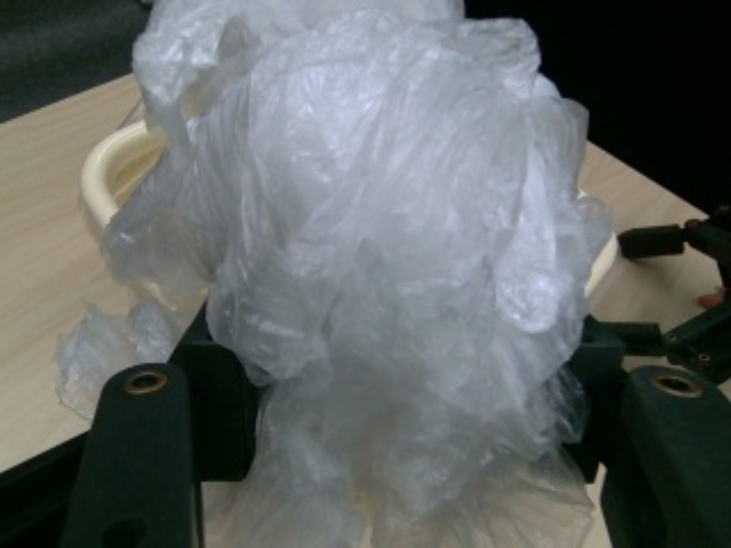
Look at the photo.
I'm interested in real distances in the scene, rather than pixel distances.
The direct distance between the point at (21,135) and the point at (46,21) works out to 144.5 centimetres.
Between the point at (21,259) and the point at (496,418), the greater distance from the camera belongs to the point at (21,259).
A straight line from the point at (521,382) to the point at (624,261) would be 37.3 centimetres long.
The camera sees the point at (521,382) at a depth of 7.3 centimetres.
